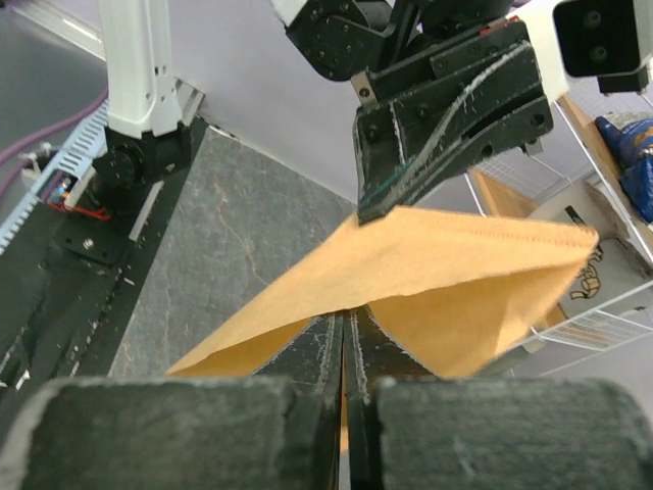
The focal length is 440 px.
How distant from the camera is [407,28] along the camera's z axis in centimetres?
30.4

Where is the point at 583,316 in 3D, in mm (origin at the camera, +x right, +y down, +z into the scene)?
(307, 86, 508)

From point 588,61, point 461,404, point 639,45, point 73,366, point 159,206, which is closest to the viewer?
point 461,404

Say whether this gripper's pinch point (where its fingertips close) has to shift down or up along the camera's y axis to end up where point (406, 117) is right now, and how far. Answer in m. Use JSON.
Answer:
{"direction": "up", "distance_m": 0.088}

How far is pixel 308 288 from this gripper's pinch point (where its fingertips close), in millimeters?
13

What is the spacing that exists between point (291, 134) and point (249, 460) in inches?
34.16

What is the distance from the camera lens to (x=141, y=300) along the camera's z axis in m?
0.54

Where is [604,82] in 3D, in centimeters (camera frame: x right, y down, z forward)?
(15.2, -8.9, 23.0)

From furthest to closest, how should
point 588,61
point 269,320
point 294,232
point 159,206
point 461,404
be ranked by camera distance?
1. point 294,232
2. point 159,206
3. point 588,61
4. point 269,320
5. point 461,404

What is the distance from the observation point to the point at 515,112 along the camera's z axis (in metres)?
0.22

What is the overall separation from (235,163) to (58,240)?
32.2 centimetres

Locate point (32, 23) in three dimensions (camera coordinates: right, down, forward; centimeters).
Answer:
(-43.9, -33.0, 67.6)

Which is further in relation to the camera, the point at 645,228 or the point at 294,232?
the point at 294,232

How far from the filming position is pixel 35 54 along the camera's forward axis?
2.125 feet

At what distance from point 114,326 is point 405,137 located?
0.42m

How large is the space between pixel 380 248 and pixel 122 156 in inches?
15.91

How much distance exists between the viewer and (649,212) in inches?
18.19

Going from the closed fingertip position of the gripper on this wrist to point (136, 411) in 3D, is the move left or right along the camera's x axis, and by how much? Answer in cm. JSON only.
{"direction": "left", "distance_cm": 2.0}

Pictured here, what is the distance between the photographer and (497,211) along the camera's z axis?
665 millimetres

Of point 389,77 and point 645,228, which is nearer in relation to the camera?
point 389,77

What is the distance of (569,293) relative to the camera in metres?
0.60

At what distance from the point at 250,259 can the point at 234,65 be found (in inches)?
13.75

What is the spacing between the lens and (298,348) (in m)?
0.09

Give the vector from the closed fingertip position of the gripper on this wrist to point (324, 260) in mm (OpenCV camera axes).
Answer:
(-6, -11, 31)

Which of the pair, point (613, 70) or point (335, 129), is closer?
point (613, 70)

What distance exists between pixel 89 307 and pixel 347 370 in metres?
0.50

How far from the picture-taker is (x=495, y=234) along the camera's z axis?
0.14 meters
